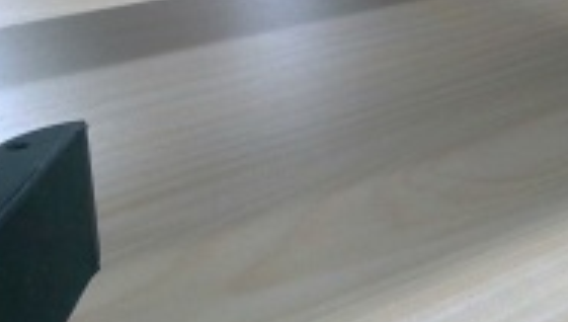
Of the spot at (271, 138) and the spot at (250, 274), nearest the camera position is the spot at (250, 274).
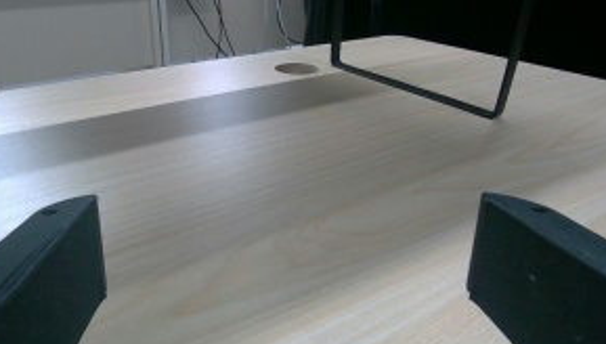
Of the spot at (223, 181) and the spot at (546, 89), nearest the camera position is the spot at (223, 181).
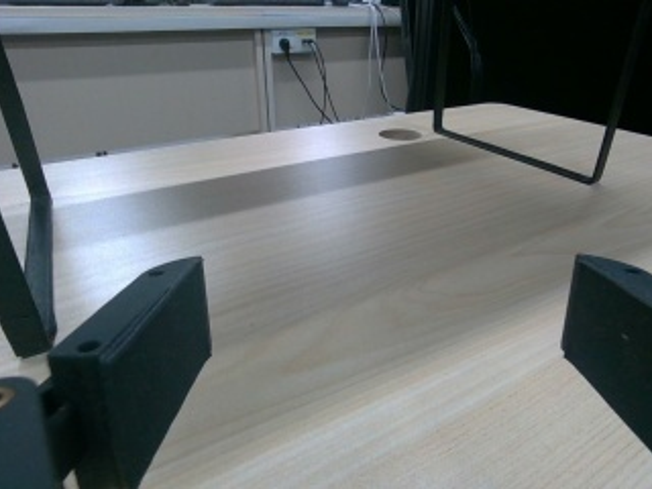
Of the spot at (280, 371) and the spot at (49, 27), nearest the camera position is the spot at (280, 371).
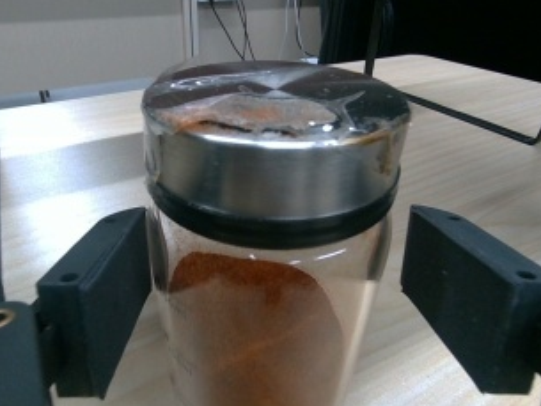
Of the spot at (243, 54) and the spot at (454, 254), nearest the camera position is the spot at (454, 254).
